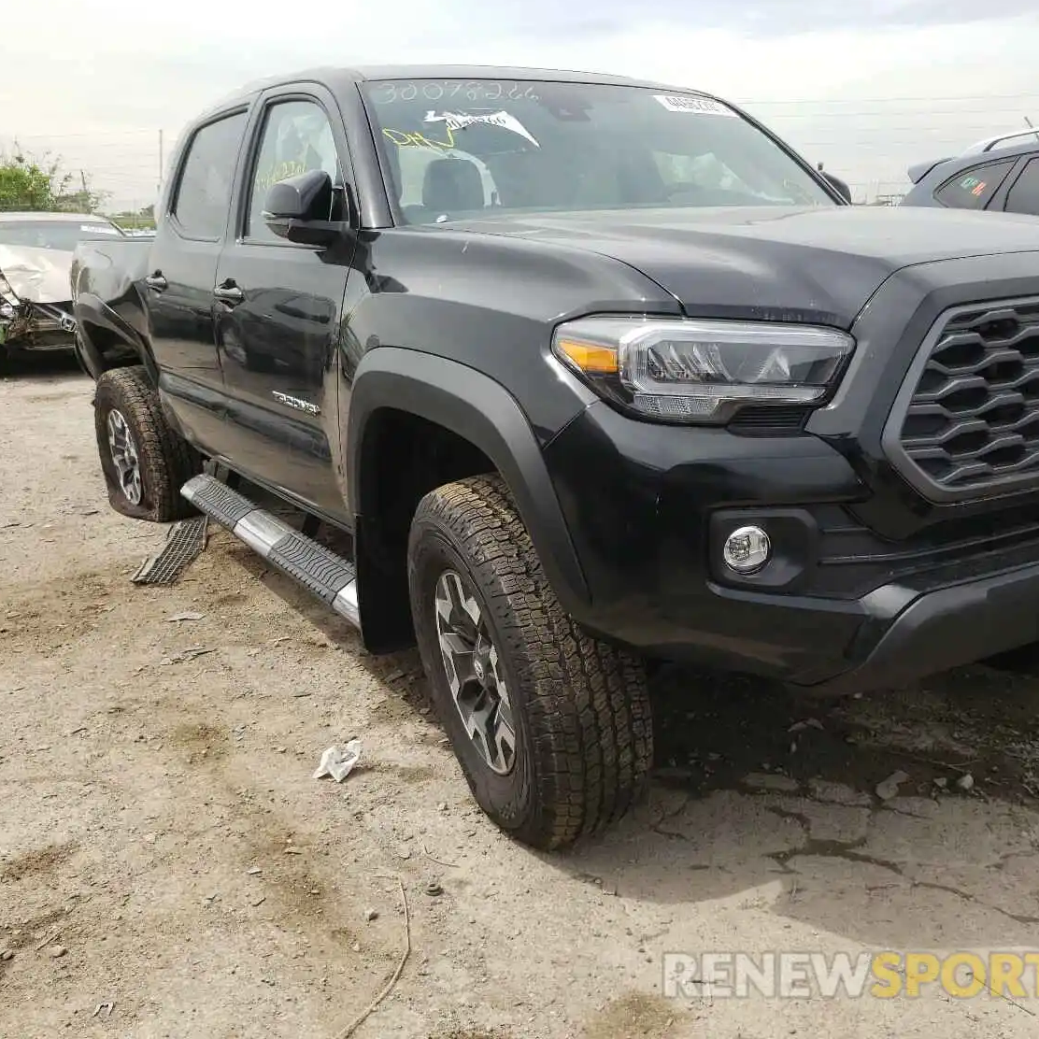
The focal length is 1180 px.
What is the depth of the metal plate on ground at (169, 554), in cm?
512.9
